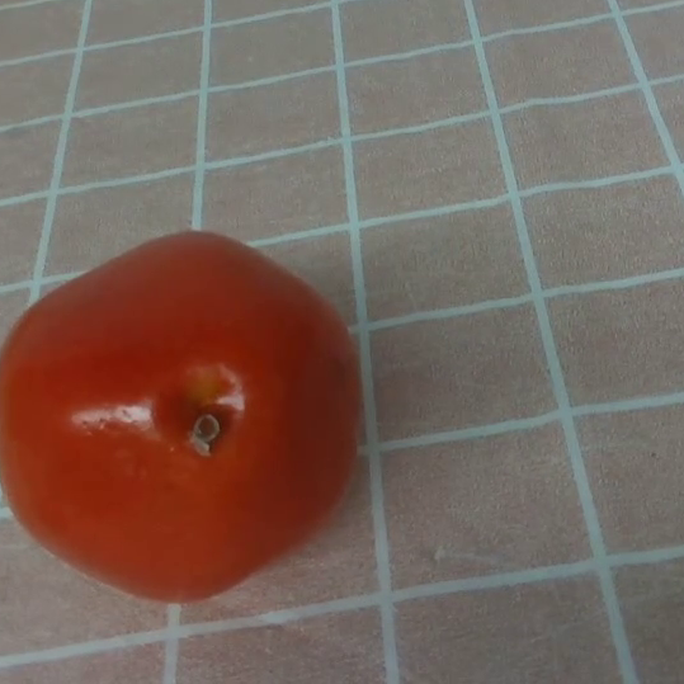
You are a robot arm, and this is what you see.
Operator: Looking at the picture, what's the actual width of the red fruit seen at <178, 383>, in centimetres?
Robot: 8 cm
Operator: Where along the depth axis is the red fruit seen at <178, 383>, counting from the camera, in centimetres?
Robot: 22 cm
